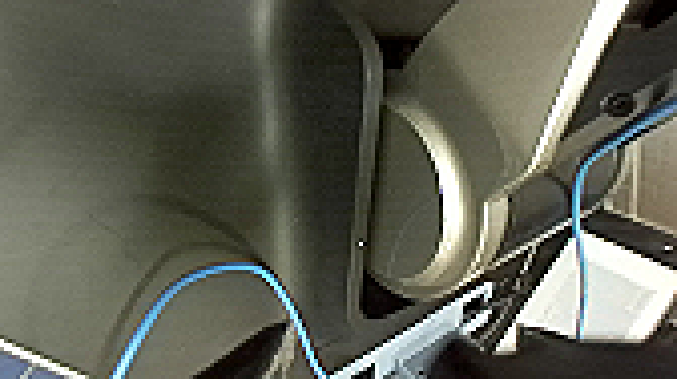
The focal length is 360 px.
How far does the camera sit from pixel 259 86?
7.36 inches

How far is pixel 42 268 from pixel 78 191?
3.6 centimetres

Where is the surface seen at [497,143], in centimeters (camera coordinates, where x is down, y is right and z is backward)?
(-2.3, 6.8, -15.0)

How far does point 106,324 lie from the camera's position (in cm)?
17.5

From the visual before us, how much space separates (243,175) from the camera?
0.646 feet

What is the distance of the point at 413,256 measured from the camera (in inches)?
7.57

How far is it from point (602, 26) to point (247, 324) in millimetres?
225

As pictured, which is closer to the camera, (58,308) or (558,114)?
(558,114)

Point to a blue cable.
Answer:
(231, 268)

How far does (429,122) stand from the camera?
168mm

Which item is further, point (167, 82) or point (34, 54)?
point (167, 82)

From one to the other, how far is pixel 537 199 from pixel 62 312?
23.7 centimetres

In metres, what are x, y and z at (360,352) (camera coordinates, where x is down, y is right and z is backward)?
(0.129, 0.022, -0.303)

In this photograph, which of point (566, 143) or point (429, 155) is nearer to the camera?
point (566, 143)

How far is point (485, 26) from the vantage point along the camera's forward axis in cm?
14.5

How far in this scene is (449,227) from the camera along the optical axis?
0.170 m

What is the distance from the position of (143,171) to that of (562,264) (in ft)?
3.672

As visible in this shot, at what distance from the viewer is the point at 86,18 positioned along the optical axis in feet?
0.453
